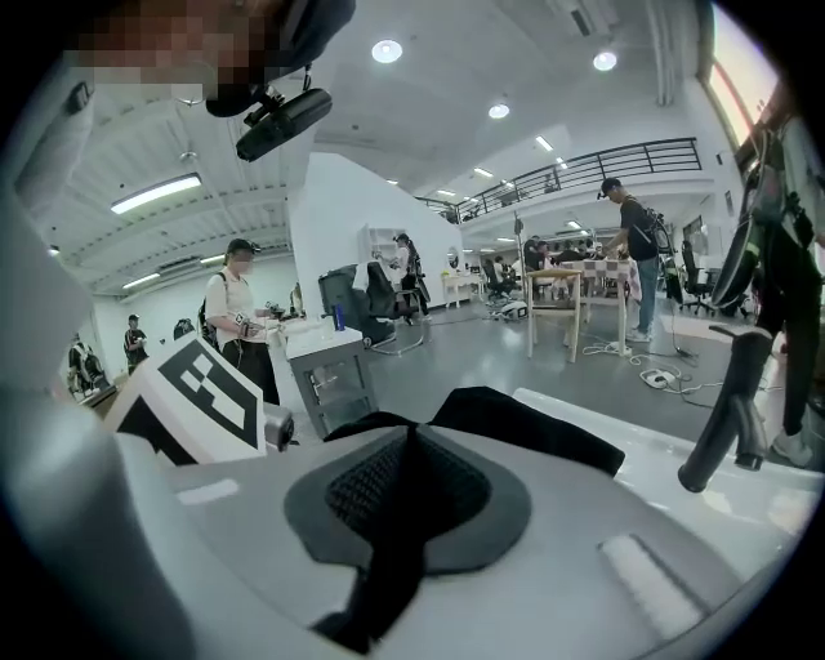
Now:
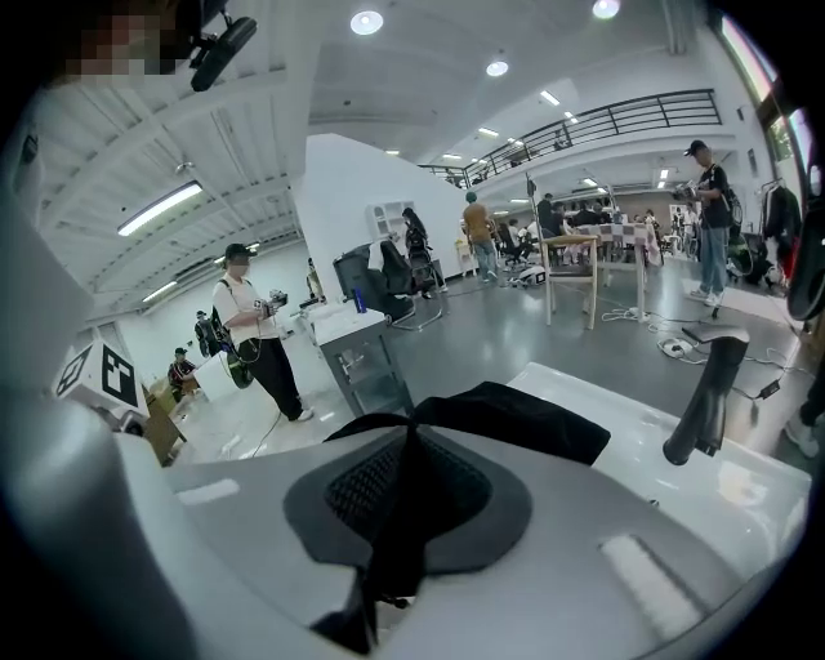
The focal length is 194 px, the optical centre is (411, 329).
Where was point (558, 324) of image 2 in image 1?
[539, 356]
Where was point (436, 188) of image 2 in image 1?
[429, 220]
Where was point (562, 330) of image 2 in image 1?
[543, 363]
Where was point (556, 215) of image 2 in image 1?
[540, 254]
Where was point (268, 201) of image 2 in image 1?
[264, 209]
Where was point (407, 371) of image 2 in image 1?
[382, 397]
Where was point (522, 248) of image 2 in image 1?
[505, 284]
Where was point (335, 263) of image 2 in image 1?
[320, 280]
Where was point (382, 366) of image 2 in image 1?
[355, 389]
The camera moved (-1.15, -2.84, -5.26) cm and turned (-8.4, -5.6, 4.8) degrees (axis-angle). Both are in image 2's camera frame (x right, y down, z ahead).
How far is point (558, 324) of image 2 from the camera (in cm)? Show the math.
Same point in image 1: (539, 356)
Lens distortion: too large to triangulate
Depth by eye ~ 141.0 cm
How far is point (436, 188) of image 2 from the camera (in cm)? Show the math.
Same point in image 1: (429, 220)
Lens distortion: too large to triangulate
Depth by eye ~ 377.6 cm
